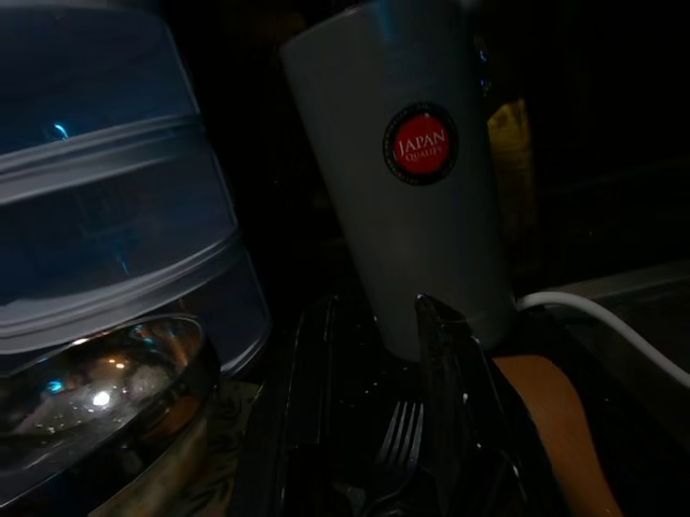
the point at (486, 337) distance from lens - 31.9 cm
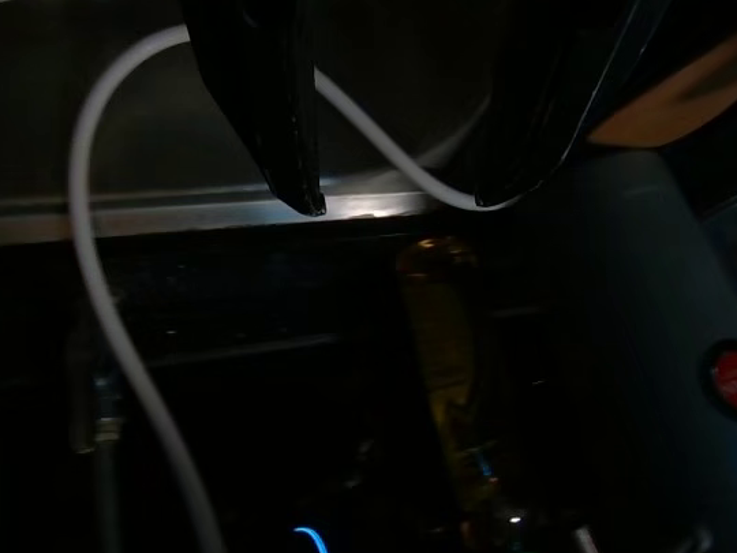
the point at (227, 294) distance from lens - 43.5 cm
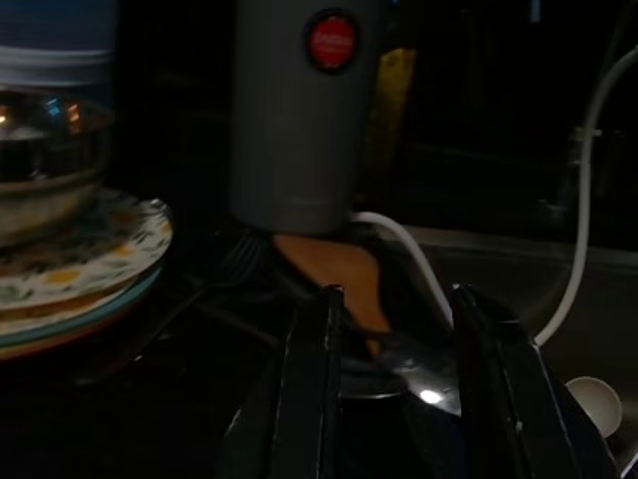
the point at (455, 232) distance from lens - 64.5 cm
